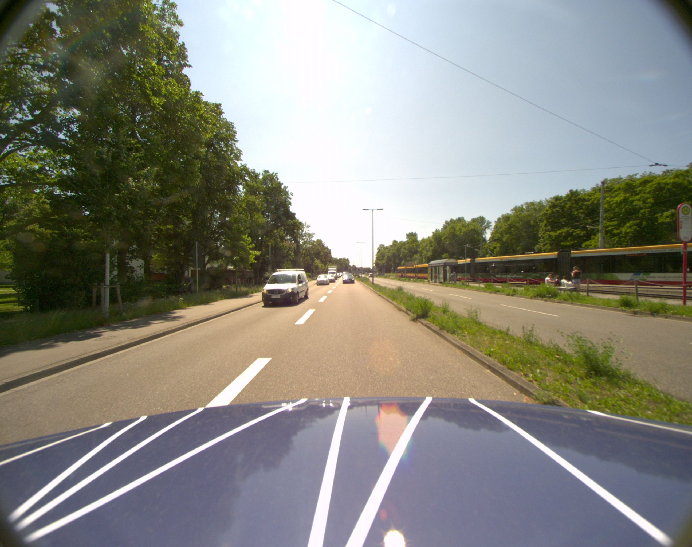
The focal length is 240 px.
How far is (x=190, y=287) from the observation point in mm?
16723

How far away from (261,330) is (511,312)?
9.74 meters

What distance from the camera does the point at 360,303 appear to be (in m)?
13.3

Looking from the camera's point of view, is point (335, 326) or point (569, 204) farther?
point (569, 204)

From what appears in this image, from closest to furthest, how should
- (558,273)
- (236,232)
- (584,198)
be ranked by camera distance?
(236,232), (558,273), (584,198)

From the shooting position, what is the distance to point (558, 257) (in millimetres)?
23591

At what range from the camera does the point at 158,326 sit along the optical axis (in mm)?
7919

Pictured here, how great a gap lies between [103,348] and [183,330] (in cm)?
189

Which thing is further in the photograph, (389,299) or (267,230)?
(267,230)

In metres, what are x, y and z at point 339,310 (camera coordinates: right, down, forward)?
(-0.35, 1.53, 10.74)

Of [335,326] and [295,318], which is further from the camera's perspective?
[295,318]

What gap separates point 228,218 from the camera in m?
21.7

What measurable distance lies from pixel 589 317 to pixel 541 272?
21844mm

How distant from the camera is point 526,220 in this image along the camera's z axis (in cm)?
7667

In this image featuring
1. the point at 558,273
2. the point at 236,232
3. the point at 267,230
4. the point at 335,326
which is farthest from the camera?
the point at 267,230

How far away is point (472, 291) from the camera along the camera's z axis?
20.8 m

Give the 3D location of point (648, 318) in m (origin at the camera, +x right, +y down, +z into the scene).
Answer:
(10.70, 1.49, 8.63)

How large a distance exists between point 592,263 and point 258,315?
98.7ft

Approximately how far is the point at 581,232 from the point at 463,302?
42.2 m

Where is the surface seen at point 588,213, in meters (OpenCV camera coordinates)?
(40.29, -10.50, 40.70)

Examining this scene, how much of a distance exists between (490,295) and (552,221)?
39.9m

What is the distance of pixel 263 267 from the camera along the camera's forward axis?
39875mm

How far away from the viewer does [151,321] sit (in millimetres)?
8599
